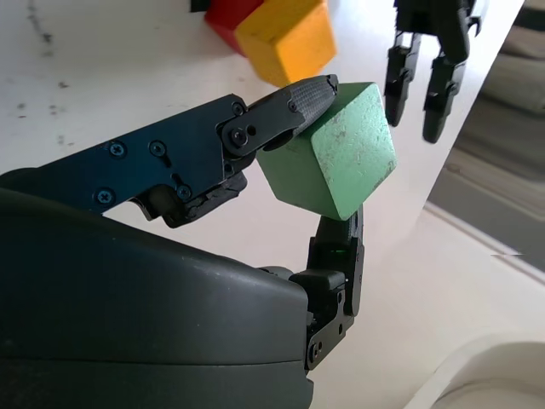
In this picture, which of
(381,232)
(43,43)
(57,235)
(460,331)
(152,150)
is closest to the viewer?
(57,235)

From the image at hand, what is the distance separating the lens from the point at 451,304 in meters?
1.120

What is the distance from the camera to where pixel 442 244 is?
4.764ft

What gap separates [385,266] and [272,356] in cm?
98.9

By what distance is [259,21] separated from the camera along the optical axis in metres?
0.227

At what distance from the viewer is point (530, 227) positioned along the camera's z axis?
2072 mm

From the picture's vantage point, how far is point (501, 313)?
1.141m

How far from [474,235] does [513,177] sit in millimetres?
1022

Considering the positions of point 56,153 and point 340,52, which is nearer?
point 56,153

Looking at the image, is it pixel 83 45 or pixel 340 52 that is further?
pixel 340 52

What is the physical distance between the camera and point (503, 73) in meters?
2.122

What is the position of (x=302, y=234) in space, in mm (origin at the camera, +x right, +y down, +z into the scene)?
(39, 49, 566)

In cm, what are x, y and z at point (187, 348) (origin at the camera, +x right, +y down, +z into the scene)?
(-1.7, 2.7, 6.3)

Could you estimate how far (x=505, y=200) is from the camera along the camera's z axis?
7.291 ft

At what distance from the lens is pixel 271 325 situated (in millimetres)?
81

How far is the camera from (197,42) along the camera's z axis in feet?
0.898

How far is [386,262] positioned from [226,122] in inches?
38.32

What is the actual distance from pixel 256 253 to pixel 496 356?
0.786m

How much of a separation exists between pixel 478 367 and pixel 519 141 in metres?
1.897

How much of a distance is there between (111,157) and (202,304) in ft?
0.123

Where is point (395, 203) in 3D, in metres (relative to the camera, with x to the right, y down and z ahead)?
(0.262, -0.005, 0.756)

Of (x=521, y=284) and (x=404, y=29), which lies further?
(x=521, y=284)

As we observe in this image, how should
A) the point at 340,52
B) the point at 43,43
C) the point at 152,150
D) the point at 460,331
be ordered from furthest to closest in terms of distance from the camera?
1. the point at 460,331
2. the point at 340,52
3. the point at 43,43
4. the point at 152,150
